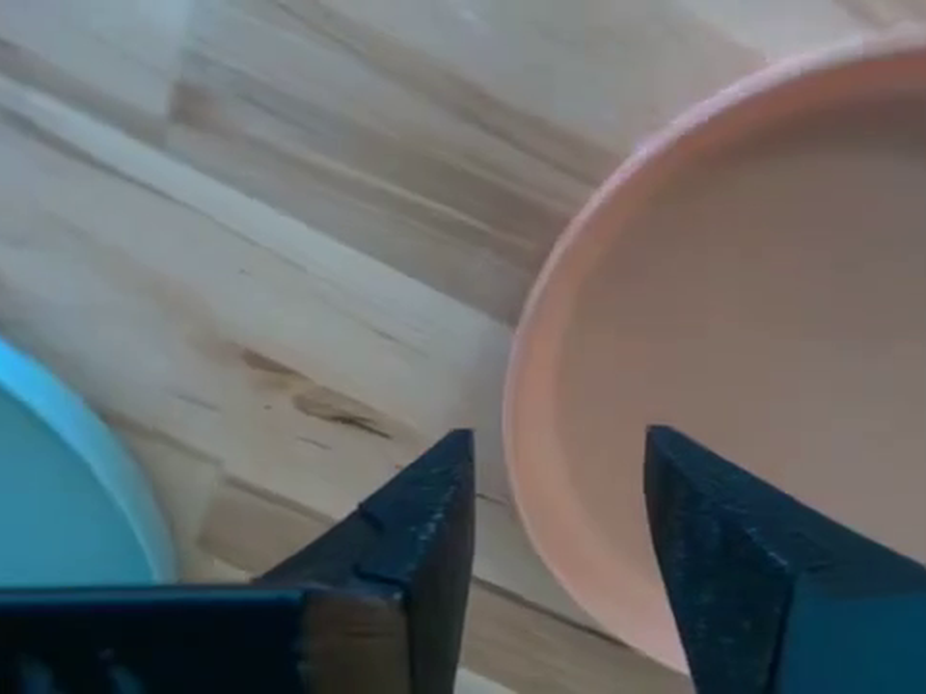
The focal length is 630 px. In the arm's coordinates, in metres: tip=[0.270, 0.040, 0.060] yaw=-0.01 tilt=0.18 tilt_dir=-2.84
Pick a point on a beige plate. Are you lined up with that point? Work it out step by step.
Beige plate: pixel (820, 297)
Going straight down, the gripper lands at: (586, 316)
Error right in the picture ≈ 0.060 m
Error up in the picture ≈ 0.009 m
Picture right, in the arm's axes = (cos(yaw), sin(yaw)) = (cos(-0.01), sin(-0.01)) = (1.000, -0.010)
Picture up, in the arm's axes = (-sin(yaw), cos(yaw)) = (0.010, 1.000)
Move = error right × picture right + error up × picture up = 0.060 × (1.000, -0.010) + 0.009 × (0.010, 1.000) = (0.060, 0.008) m
New position = tip + move = (0.270, 0.040) + (0.060, 0.008) = (0.330, 0.048) m
Distance to move = √(0.060² + 0.008²) = 0.061 m
Lined up (within 0.02 m)? 0.061 ≥ 0.02, so no
